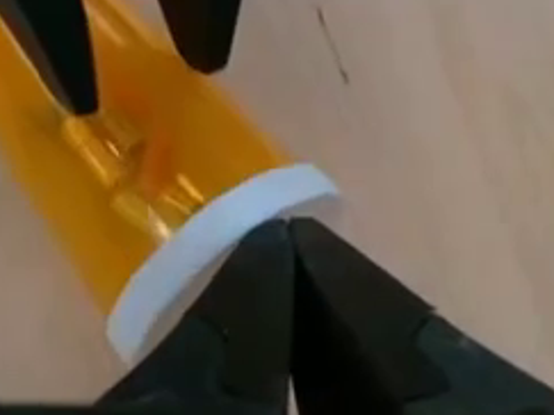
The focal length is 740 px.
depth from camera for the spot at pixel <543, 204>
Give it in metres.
0.189 m

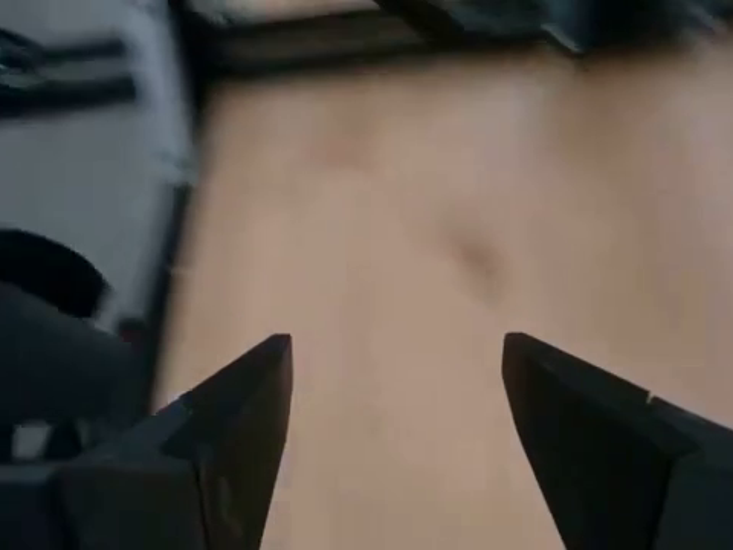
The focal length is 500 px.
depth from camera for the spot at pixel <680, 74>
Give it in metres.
0.386 m

